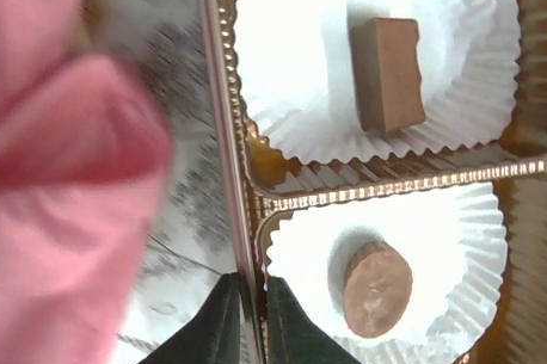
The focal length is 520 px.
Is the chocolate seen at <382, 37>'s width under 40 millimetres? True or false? True
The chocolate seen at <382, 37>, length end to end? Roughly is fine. The object referred to as the chocolate seen at <382, 37> is roughly 0.03 metres long.
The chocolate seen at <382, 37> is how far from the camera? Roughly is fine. The camera sees the chocolate seen at <382, 37> at a depth of 0.15 metres.
